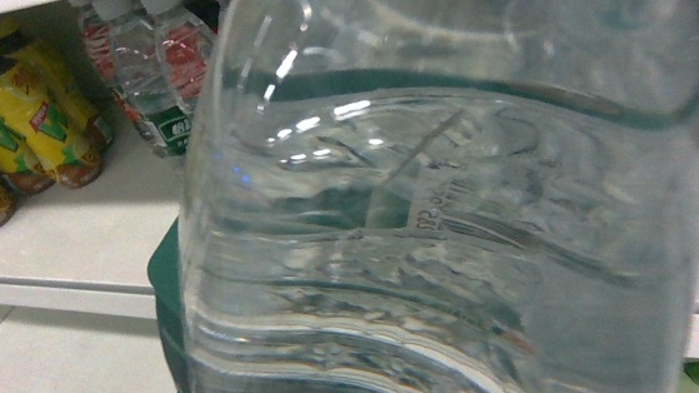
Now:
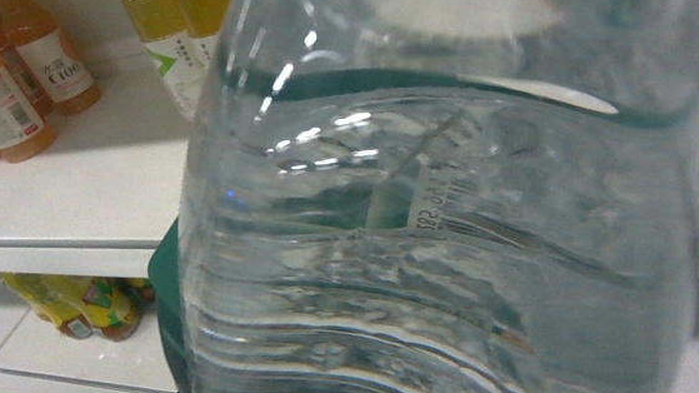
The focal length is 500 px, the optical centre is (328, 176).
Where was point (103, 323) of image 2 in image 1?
out of view
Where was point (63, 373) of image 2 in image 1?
out of view
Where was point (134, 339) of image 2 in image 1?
[1, 230]
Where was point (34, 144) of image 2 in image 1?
out of view
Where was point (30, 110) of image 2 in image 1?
out of view
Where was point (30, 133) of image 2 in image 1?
out of view
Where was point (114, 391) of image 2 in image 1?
out of view
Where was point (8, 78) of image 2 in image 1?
out of view
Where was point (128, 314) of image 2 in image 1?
out of view
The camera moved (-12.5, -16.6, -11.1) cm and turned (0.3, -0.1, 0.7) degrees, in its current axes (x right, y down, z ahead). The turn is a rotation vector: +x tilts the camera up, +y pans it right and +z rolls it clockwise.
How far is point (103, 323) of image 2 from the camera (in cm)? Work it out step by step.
In image 1: out of view, so can't triangulate
Estimated depth ≈ 71.1 cm
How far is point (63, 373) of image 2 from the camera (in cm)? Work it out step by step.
In image 1: out of view, so can't triangulate
Estimated depth ≈ 73.7 cm
